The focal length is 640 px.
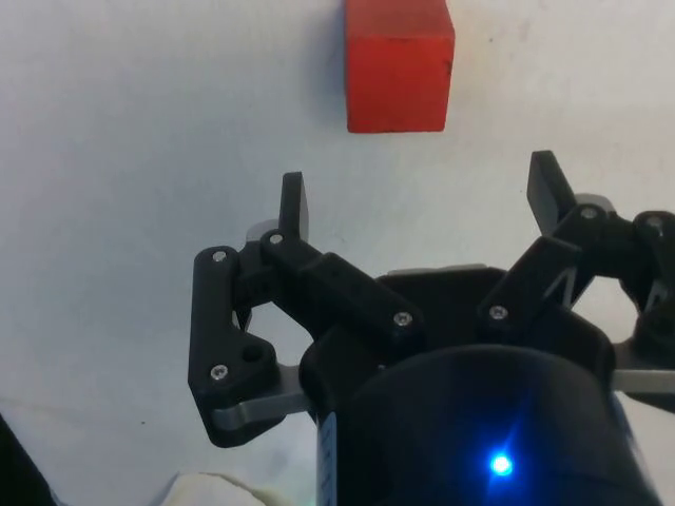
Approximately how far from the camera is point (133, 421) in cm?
57.4

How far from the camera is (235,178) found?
1.305 feet

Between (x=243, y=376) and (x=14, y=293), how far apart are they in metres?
0.383

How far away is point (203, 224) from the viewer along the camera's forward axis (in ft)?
1.384

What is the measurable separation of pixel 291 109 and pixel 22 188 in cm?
17.7

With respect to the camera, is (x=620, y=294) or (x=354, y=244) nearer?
(x=354, y=244)

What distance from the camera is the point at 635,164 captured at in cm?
39.7

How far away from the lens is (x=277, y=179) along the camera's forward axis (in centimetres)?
39.9

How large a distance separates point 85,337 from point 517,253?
328 mm

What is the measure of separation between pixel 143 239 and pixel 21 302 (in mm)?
116

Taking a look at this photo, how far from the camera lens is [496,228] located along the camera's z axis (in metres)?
0.430

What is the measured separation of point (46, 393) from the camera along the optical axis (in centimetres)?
54.4

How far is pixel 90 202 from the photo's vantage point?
0.408 meters

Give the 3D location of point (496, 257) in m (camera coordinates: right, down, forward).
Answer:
(0.109, -0.005, 0.448)

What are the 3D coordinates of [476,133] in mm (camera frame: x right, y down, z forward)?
(81, -77, 379)

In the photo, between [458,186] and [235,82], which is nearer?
[235,82]

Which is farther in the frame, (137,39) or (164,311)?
(164,311)

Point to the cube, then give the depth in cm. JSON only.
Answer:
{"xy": [399, 64], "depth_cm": 29.5}
